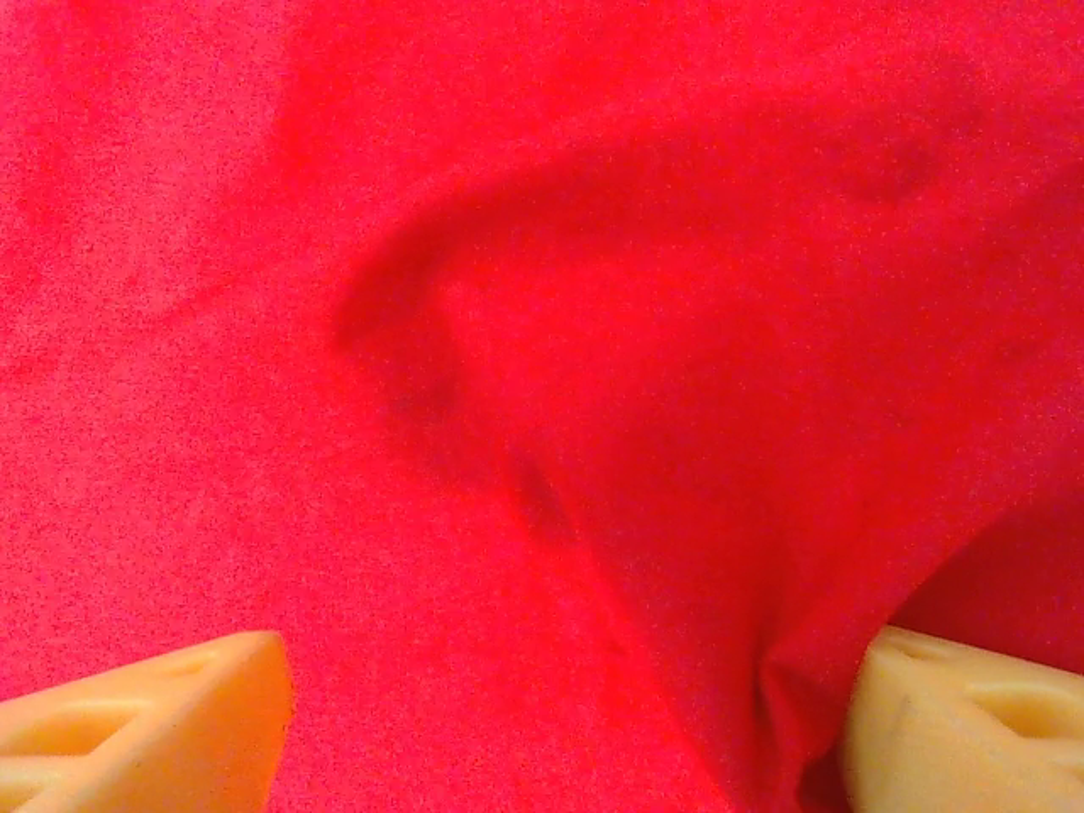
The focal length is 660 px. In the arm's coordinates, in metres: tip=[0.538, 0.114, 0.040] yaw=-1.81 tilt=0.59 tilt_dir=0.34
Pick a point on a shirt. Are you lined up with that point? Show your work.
Shirt: at (712, 508)
Where the gripper would land: (583, 628)
Gap right in the picture ≈ 0.021 m
Gap up in the picture ≈ 0.020 m
Picture right, in the arm's axes = (cos(yaw), sin(yaw)) = (cos(-1.81), sin(-1.81)) = (-0.237, -0.972)
Picture up, in the arm's axes = (-sin(yaw), cos(yaw)) = (0.972, -0.237)
Move = gap right × picture right + gap up × picture up = 0.021 × (-0.237, -0.972) + 0.020 × (0.972, -0.237) = (0.014, -0.025) m
New position = tip + move = (0.538, 0.114) + (0.014, -0.025) = (0.552, 0.089) m
Length of the move = √(0.014² + (-0.025)²) = 0.029 m
Lined up (within 0.02 m)? 0.029 ≥ 0.02, so no
